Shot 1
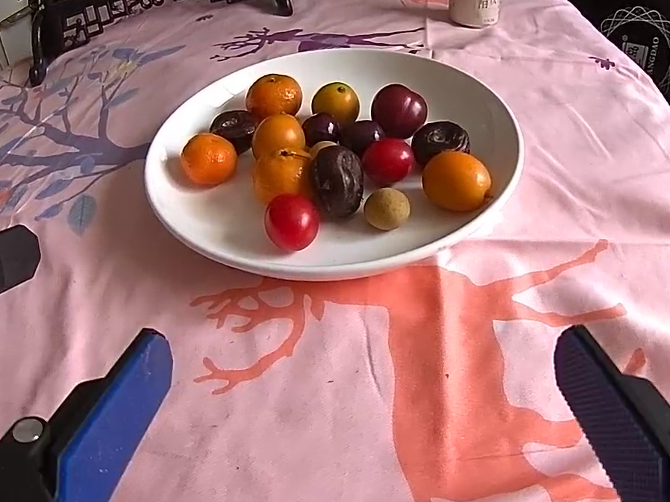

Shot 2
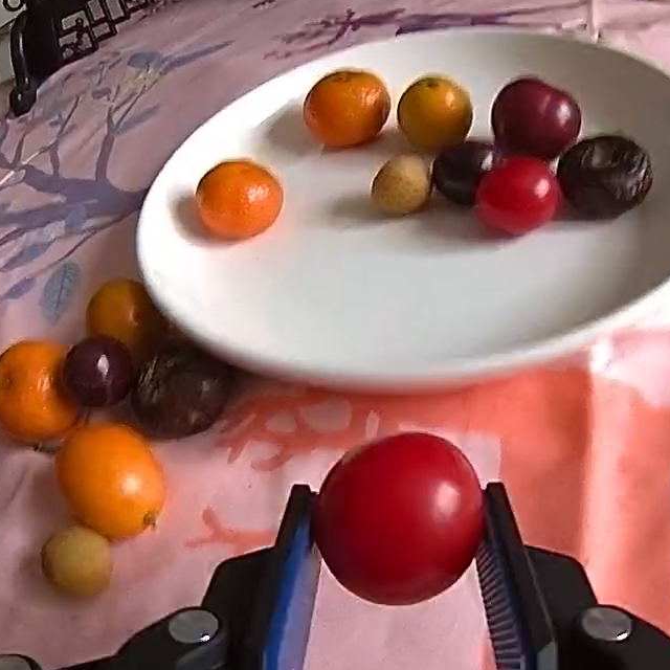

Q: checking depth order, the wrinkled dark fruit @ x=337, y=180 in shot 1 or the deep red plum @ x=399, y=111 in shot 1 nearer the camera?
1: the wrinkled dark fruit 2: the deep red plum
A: 1
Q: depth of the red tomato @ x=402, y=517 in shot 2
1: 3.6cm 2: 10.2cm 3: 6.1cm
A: 2
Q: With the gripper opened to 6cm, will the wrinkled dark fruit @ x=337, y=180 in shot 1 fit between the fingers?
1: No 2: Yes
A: 2
